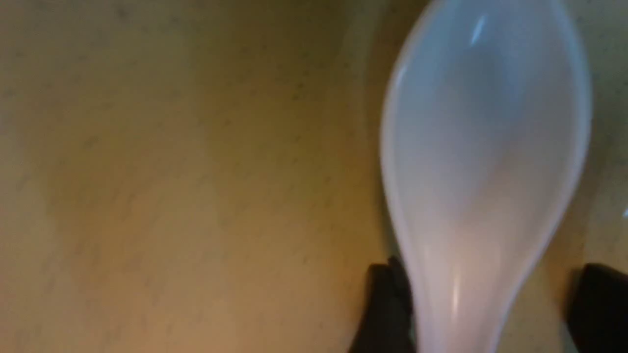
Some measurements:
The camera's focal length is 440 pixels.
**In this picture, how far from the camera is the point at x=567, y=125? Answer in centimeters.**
11.2 cm

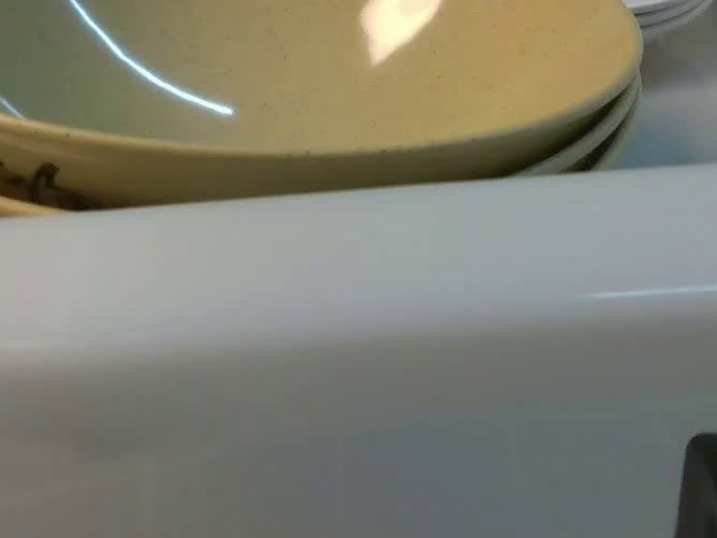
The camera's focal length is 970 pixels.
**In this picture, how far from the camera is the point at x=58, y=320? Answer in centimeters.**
12.7 cm

